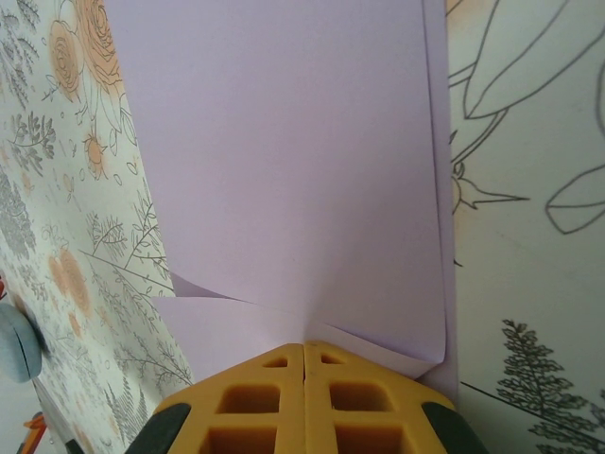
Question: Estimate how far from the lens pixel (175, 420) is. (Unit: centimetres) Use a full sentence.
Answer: From where the picture was taken, pixel (175, 420) is about 5.9 cm away.

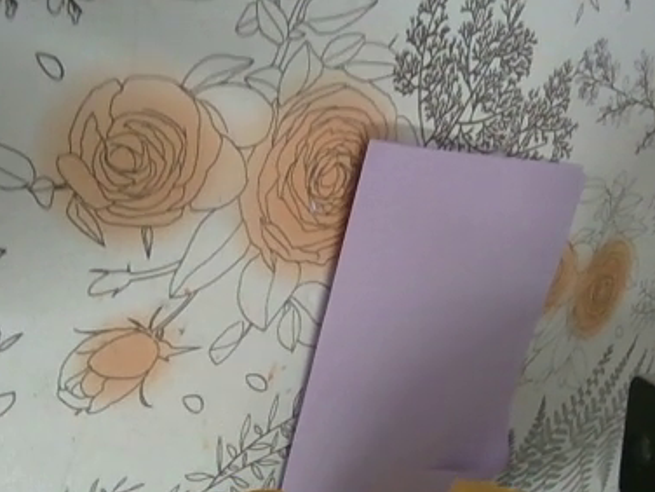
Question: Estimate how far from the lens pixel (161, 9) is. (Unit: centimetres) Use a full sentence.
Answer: From where the picture was taken, pixel (161, 9) is about 11.0 cm away.

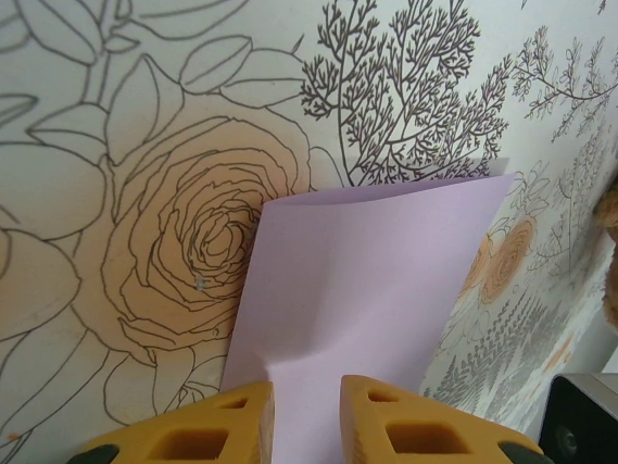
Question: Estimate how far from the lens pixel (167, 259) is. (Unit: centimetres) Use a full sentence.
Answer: From where the picture was taken, pixel (167, 259) is about 6.0 cm away.

